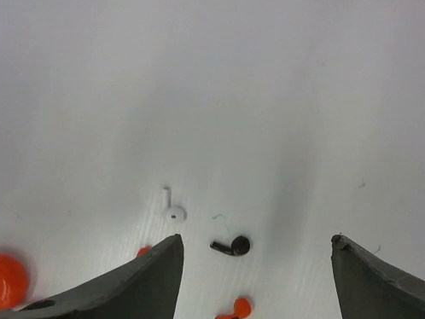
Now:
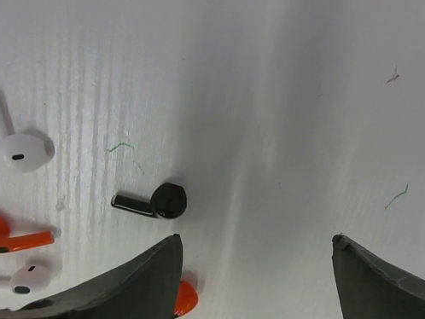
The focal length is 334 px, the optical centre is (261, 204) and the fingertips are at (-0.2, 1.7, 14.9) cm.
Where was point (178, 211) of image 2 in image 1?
[244, 252]
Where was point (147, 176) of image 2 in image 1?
[230, 232]
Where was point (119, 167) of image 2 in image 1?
[217, 227]
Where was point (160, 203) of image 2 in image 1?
[235, 247]
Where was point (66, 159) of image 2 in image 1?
[192, 221]
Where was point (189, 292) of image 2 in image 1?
[245, 307]
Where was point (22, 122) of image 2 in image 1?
[175, 202]
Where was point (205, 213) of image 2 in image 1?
[259, 254]
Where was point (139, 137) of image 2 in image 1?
[228, 212]
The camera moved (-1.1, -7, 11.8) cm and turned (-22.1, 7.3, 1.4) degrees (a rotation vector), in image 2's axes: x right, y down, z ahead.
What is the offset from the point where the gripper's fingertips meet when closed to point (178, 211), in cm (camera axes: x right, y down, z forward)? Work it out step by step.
Same point in image 1: (244, 252)
Lens distortion: small
Without the rotation = (244, 252) rotated by (22.1, -7.3, -1.4) degrees = (199, 122)
Parallax in y = 122 - 211 = -89 px
Pixels from centre = 122 - 204 = -82 px
Depth = (focal length × move down - pixels from centre × move ahead) / parallax = (334 × (-7) - (-82) × 11.8) / (-89) = (-2338 - (-967.6)) / (-89) = -1370.4 / (-89) = 15.4 cm
Right of the camera = (x - centre x) × depth / focal length = (178 - 261) × 15.4 / 334 = -3.8 cm
Down from the camera = (y - centre y) × depth / focal length = (211 - 204) × 15.4 / 334 = 0.3 cm
From the fingertips = (right, down, depth) - fingertips = (-3.8, 0.3, 15.4) - (-0.2, 1.7, 14.9) = (-3.6, -1.4, 0.5) cm
Would the fingertips close on that exact spot? maybe
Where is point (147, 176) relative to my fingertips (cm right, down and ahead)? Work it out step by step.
Same point in image 1: (230, 232)
Lens distortion: small
Without the rotation = (230, 232) rotated by (22.1, -7.3, -1.4) degrees = (183, 100)
Parallax in y = 100 - 176 = -76 px
Pixels from centre = 100 - 204 = -104 px
Depth = (focal length × move down - pixels from centre × move ahead) / parallax = (334 × (-7) - (-104) × 11.8) / (-76) = (-2338 - (-1227.2)) / (-76) = -1110.8 / (-76) = 14.6 cm
Right of the camera = (x - centre x) × depth / focal length = (147 - 261) × 14.6 / 334 = -5.0 cm
Down from the camera = (y - centre y) × depth / focal length = (176 - 204) × 14.6 / 334 = -1.2 cm
From the fingertips = (right, down, depth) - fingertips = (-5.0, -1.2, 14.6) - (-0.2, 1.7, 14.9) = (-4.8, -2.9, -0.3) cm
Would the fingertips close on that exact spot? no
